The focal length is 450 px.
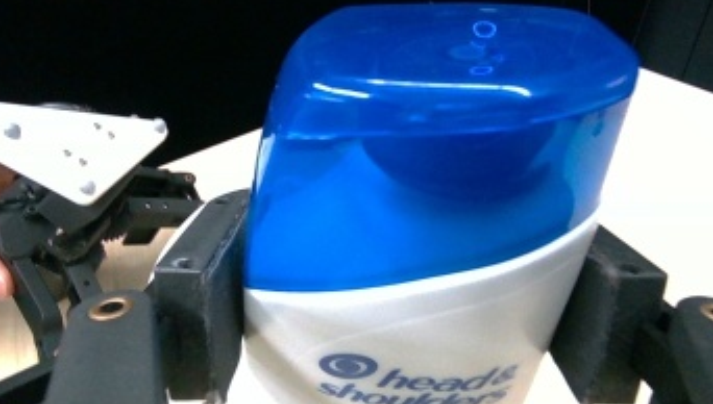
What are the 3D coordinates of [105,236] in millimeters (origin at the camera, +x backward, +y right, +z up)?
(-248, -140, -19)

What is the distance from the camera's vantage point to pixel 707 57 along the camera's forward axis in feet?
3.567

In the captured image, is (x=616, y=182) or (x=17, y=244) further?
(x=616, y=182)

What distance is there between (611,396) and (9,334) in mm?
342

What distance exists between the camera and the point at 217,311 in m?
0.071

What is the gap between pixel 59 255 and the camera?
0.714ft

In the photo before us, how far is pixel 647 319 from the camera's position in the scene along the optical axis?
2.77 inches

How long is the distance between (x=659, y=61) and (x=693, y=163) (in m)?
1.032

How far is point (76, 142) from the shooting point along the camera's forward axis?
7.58 inches

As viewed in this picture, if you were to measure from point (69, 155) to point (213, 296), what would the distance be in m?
0.161

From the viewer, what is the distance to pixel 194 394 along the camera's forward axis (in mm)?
73

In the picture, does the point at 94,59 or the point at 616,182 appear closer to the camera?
the point at 616,182

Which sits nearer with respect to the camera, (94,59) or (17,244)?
(17,244)

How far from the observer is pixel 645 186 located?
12.52 inches

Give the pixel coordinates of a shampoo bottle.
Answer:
(422, 219)

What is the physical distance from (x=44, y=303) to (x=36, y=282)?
0.037 feet

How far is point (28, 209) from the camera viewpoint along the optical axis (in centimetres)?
21.3

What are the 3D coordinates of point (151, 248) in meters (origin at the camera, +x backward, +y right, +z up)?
(-0.328, -0.151, -0.034)
